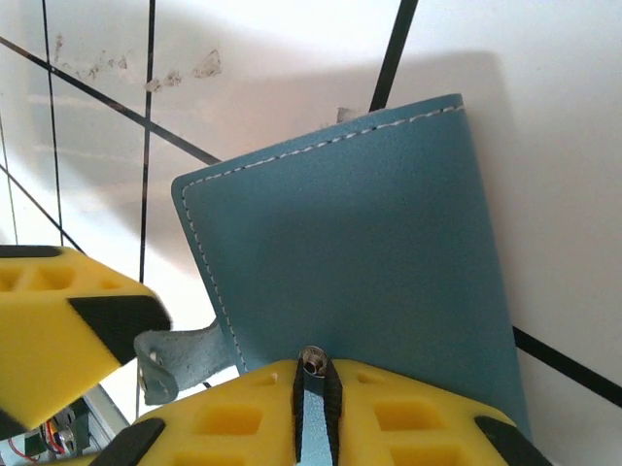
the surface at 67,409 depth estimate (centimetres): 30.5
range to the snap stud seen at 311,361 (centimetres): 8.8
range the surface at 208,404 to the snap stud seen at 311,361 (centimetres): 2.7
distance from camera to the surface at 268,395 (centimetres): 7.1
the surface at 208,404 depth estimate (centimetres): 6.9
Euclidean the surface at 268,395–the surface at 303,129 (centimetres): 6.8
camera-to-surface at 303,129 distance (centimetres): 10.5
estimated 3D distance, the surface at 533,16 to the surface at 67,409 (centimetres): 37.8
